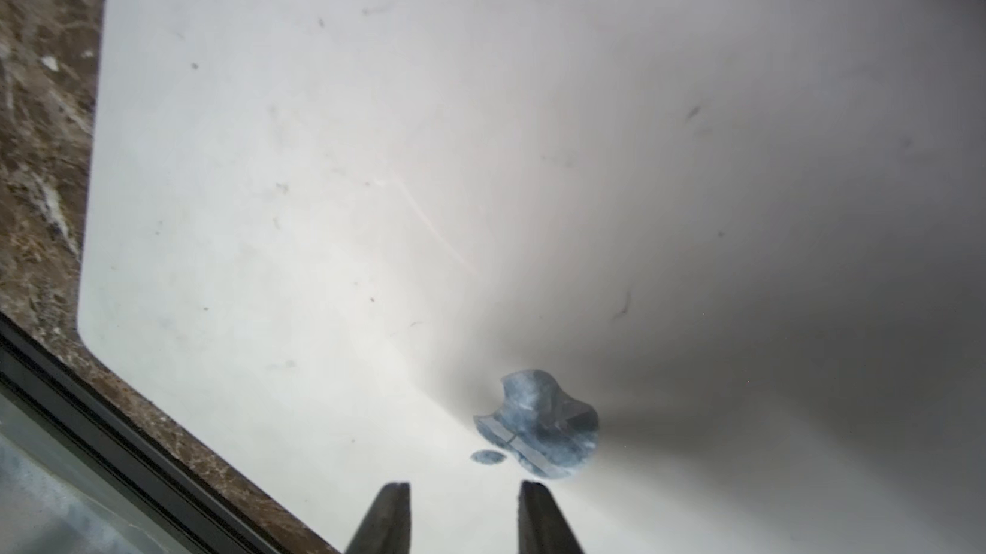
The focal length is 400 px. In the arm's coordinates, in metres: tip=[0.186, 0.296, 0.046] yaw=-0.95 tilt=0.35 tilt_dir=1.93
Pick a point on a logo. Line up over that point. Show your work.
Logo: pixel (543, 420)
Where the gripper would land: (488, 425)
Error right in the picture ≈ 0.016 m
Error up in the picture ≈ 0.007 m
Picture right, in the arm's axes = (cos(yaw), sin(yaw)) = (cos(-0.95), sin(-0.95)) = (0.582, -0.813)
Picture up, in the arm's axes = (-sin(yaw), cos(yaw)) = (0.813, 0.582)
Move = error right * picture right + error up * picture up = 0.016 * (0.582, -0.813) + 0.007 * (0.813, 0.582) = (0.015, -0.009) m
Target = tip + move = (0.186, 0.296) + (0.015, -0.009) = (0.201, 0.287) m
Distance to move = sqrt(0.015^2 + (-0.009)^2) = 0.017 m
Lined up before moving (within 0.02 m)? 0.017 < 0.02, so yes
